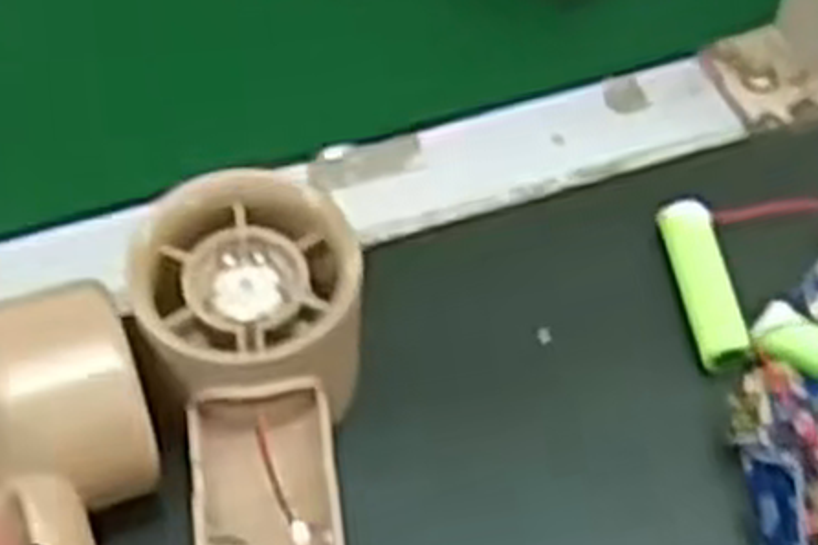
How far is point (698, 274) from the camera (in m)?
0.403
